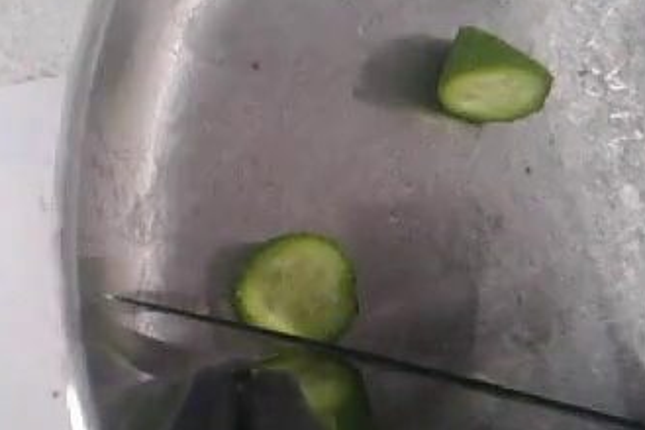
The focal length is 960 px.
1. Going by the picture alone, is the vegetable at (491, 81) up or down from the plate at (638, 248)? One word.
up
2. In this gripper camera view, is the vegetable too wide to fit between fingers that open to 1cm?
yes
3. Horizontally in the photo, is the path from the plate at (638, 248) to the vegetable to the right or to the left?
left
